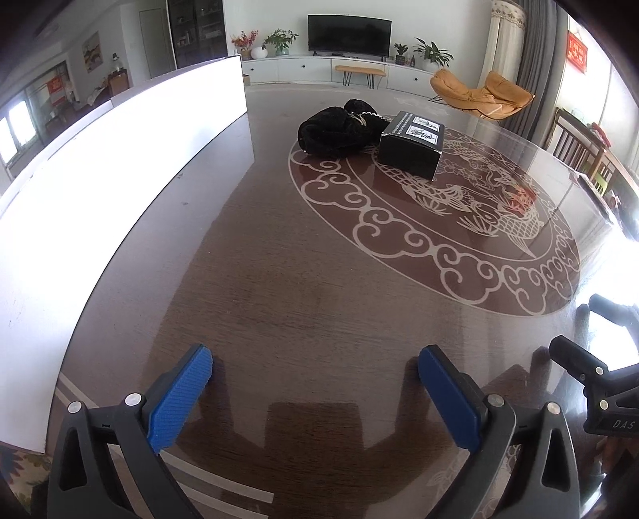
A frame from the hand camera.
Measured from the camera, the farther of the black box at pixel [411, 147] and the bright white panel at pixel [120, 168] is the black box.
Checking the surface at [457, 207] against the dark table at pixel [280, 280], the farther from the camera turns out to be the surface at [457, 207].
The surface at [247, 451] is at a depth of 8.9 centimetres.
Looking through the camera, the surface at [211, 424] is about 9.5 centimetres away.
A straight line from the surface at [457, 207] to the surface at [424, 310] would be 11.3 centimetres long.
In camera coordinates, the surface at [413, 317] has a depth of 12.6 centimetres.
